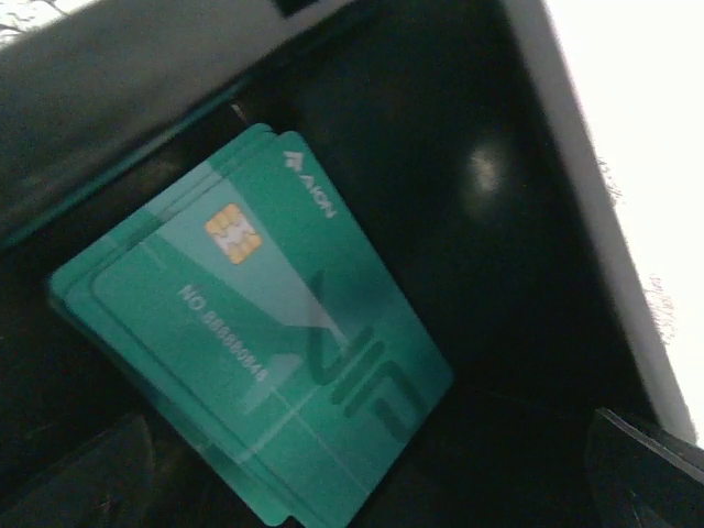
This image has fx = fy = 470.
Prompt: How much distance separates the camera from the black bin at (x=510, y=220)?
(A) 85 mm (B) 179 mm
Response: A

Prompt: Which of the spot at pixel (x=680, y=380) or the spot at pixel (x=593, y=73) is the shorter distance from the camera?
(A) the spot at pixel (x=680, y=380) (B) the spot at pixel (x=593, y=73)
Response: B

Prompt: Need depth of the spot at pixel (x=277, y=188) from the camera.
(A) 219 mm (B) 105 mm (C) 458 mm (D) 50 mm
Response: B

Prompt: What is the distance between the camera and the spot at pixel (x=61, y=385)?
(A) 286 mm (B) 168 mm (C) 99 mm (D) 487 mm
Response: C

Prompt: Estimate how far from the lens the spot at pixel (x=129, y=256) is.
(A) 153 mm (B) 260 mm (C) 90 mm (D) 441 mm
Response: C

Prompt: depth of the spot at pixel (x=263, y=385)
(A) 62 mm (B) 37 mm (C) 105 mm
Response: C

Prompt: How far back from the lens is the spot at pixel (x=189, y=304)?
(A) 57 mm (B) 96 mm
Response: B

